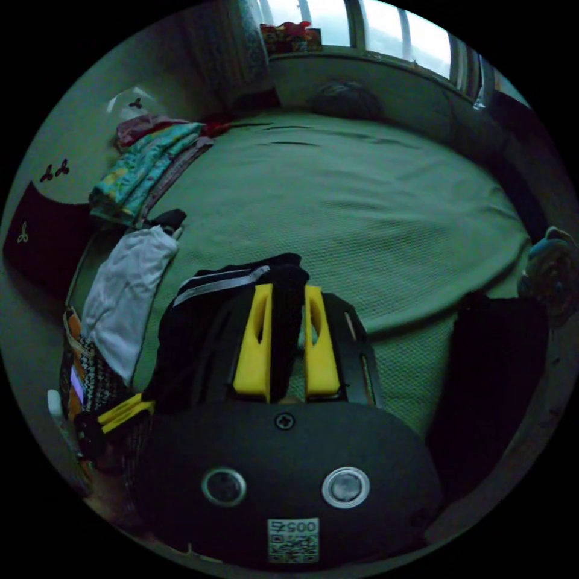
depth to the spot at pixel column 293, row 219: 35 centimeters
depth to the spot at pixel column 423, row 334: 24 centimeters
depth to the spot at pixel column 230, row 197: 40 centimeters
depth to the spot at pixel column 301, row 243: 32 centimeters
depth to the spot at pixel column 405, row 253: 30 centimeters
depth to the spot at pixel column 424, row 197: 35 centimeters
